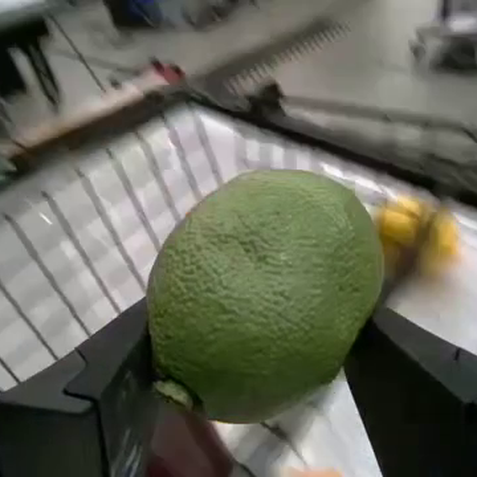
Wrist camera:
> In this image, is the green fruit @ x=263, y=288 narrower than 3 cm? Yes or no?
no
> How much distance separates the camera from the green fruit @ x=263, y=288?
0.085 m
